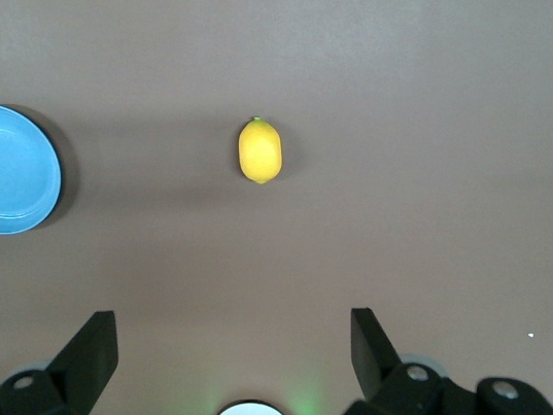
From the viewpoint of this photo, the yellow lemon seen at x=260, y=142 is 53.5 cm away.
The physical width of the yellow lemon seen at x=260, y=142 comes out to 5.6 cm.
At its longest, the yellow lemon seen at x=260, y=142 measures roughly 8.9 cm.
